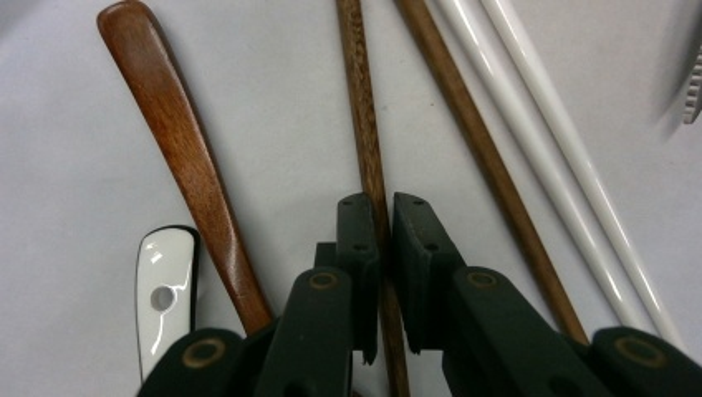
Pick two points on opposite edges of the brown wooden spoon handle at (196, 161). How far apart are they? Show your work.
Actual size ≈ 1.2 cm
Opposite edges: (172, 174), (211, 155)
Apparent size = sqrt((211 - 172)^2 + (174 - 155)^2) = 43 px
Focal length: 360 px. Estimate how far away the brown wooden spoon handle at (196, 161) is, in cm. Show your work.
Depth = focal length * actual size / apparent size = 360 * 1.2 / 43 = 10.0 cm
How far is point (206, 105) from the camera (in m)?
0.109
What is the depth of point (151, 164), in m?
0.108
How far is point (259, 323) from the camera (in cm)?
10.0
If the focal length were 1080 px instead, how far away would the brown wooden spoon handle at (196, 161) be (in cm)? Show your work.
Depth = focal length * actual size / apparent size = 1080 * 1.2 / 43 = 30.1 cm
